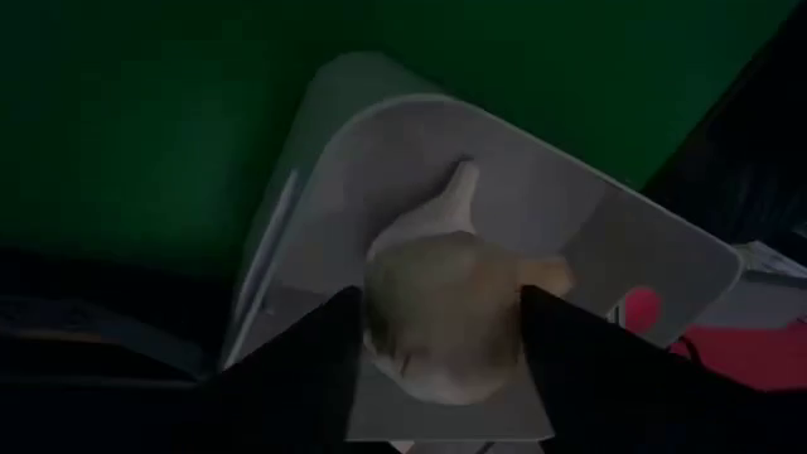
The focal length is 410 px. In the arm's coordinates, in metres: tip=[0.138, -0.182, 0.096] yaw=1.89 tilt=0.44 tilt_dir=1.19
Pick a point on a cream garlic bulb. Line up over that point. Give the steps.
Cream garlic bulb: pixel (444, 317)
Where the gripper would land: (443, 302)
Error right in the picture ≈ -0.004 m
Error up in the picture ≈ 0.004 m
Picture right, in the arm's axes = (cos(yaw), sin(yaw)) = (cos(1.89), sin(1.89)) = (-0.314, 0.949)
Picture up, in the arm's axes = (-sin(yaw), cos(yaw)) = (-0.949, -0.314)
Move = error right × picture right + error up × picture up = -0.004 × (-0.314, 0.949) + 0.004 × (-0.949, -0.314) = (-0.003, -0.005) m
Target = tip + move = (0.138, -0.182) + (-0.003, -0.005) = (0.135, -0.187) m
Distance to move = √((-0.003)² + (-0.005)²) = 0.006 m
Lined up before the move (within 0.02 m)? 0.006 < 0.02, so yes
